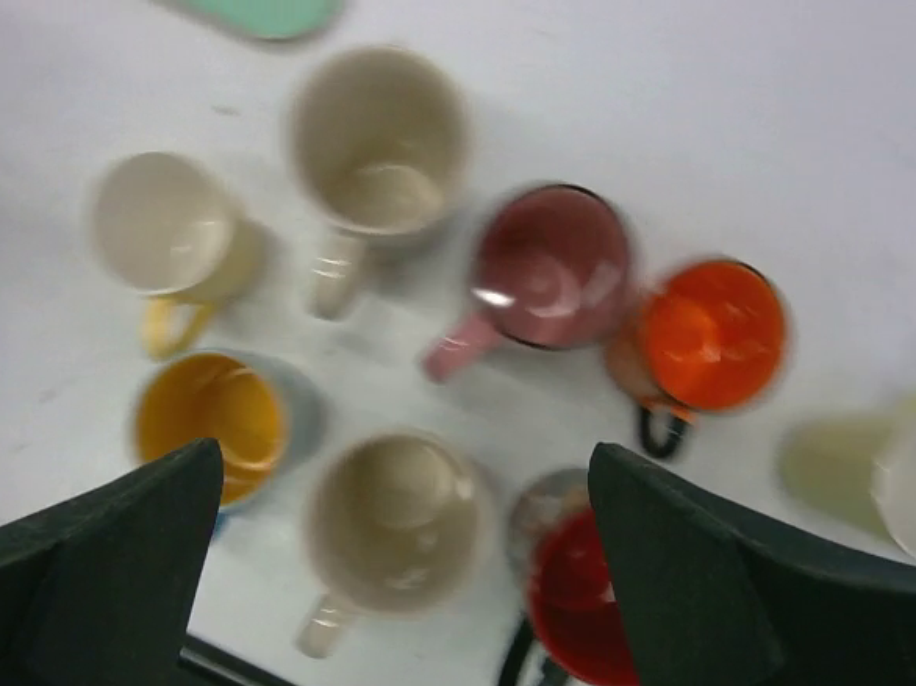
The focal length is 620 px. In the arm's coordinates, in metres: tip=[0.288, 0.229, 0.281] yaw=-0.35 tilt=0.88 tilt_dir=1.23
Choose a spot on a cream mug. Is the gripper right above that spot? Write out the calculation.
Cream mug: pixel (397, 522)
Spot straight below the gripper: (413, 406)
Offset right in the image: about -0.010 m
Offset up in the image: about -0.079 m
Image right, in the arm's axes = (cos(yaw), sin(yaw)) = (cos(-0.35), sin(-0.35)) = (0.939, -0.343)
Image up, in the arm's axes = (-sin(yaw), cos(yaw)) = (0.343, 0.939)
Move = offset right * image right + offset up * image up = -0.010 * (0.939, -0.343) + (-0.079) * (0.343, 0.939) = (-0.036, -0.071) m
Goal = tip + move = (0.288, 0.229) + (-0.036, -0.071) = (0.252, 0.158) m
Distance to move = sqrt((-0.036)^2 + (-0.071)^2) = 0.080 m
Lined up (within 0.02 m)? 0.080 >= 0.02, so no
